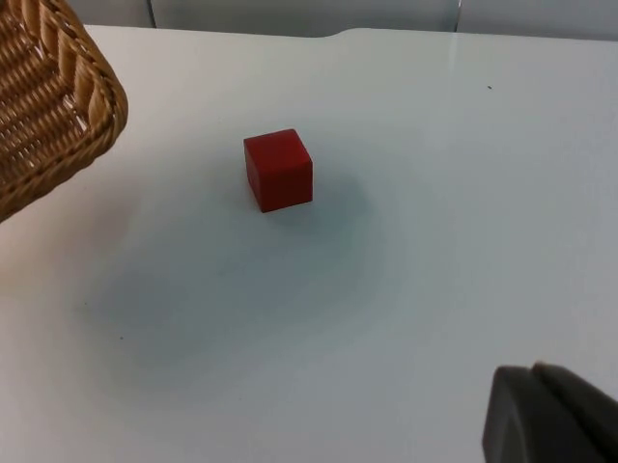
- Give me the range from the camera to the spot at (292,425). [mm] No need to be exact. Tell me briefly.
- Its depth is about 400 mm.
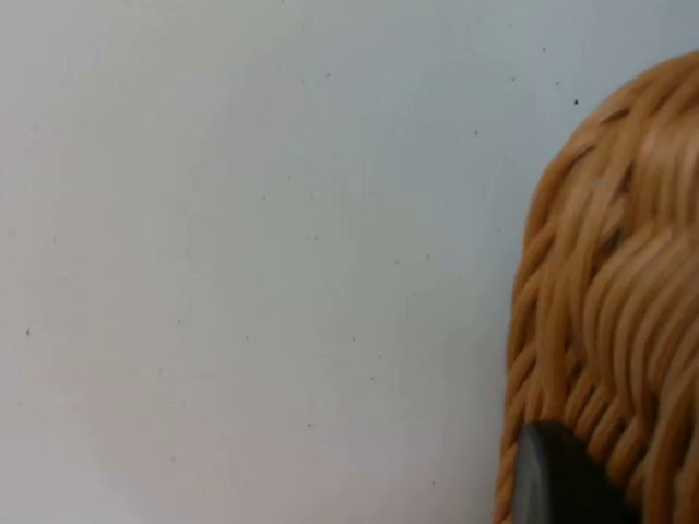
- Give me the range from the camera to the spot at (16,307). [mm] No need to be exact. Tell me briefly.
- Its depth is about 167 mm.
